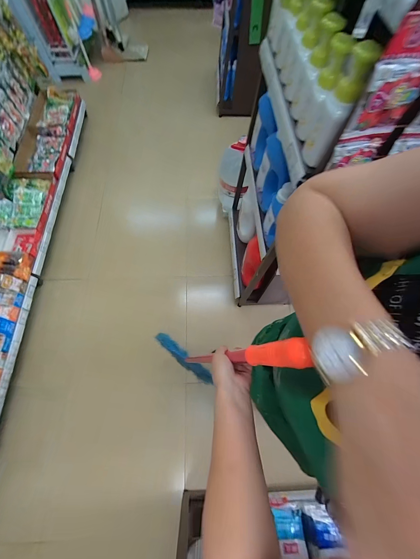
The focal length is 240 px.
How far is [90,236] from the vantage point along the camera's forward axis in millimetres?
1932

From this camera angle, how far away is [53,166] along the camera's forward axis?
1.519 m

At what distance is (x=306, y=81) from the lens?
54.9cm

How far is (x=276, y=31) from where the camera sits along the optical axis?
2.331 feet

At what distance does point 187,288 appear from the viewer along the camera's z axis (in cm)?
143.0

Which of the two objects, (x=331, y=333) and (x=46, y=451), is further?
(x=46, y=451)

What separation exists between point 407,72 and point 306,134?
0.232m

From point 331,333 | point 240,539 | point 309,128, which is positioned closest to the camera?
point 331,333

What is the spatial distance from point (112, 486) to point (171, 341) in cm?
79.4

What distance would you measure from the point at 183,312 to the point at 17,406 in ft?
2.986

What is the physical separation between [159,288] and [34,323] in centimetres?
70.9

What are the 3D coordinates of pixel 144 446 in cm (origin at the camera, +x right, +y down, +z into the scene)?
(-32.8, 84.3, 122.5)

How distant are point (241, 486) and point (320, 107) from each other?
0.655m

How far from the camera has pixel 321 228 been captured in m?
0.232

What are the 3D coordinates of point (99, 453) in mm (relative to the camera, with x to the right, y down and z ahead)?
(-540, 854, 1191)

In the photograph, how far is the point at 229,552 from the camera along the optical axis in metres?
0.240

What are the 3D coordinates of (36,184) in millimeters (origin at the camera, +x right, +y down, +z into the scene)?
(-1073, -588, 1502)

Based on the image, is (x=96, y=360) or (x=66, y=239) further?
(x=66, y=239)

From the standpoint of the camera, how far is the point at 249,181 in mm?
1345

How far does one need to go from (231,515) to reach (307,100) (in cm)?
74.1

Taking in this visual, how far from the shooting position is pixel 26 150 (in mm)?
1586

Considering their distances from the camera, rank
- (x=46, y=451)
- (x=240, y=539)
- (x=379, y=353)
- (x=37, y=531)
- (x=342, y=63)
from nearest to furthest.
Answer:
(x=379, y=353) → (x=240, y=539) → (x=342, y=63) → (x=37, y=531) → (x=46, y=451)

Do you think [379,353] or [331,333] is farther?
[331,333]
